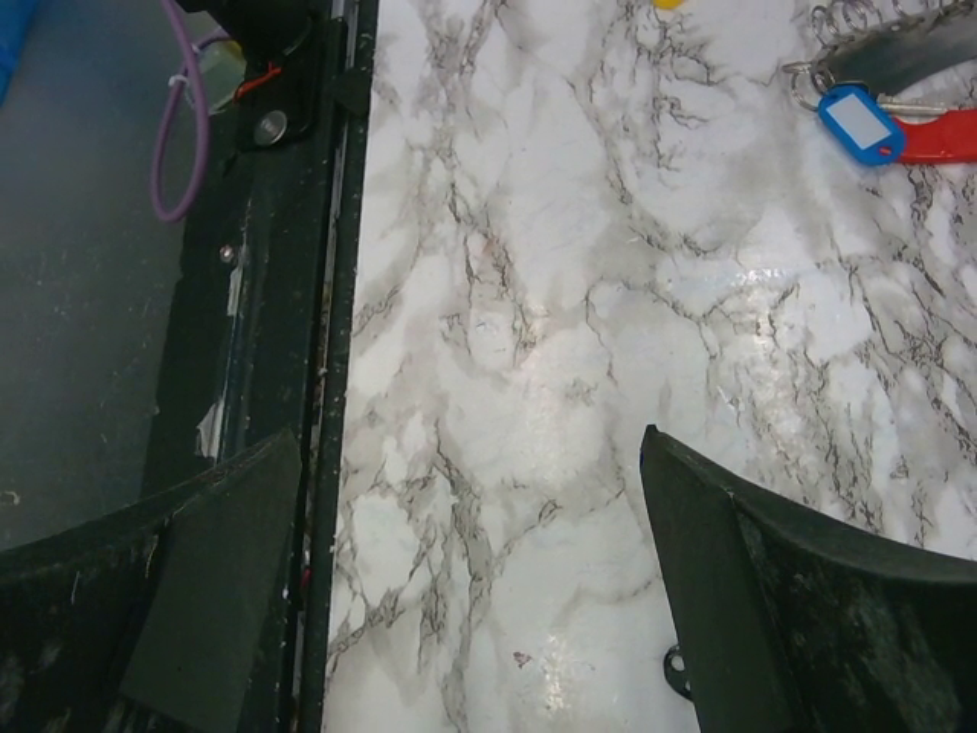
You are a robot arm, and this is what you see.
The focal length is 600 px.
finger-to-red clip @ column 948, row 138 gap:
27.7 cm.
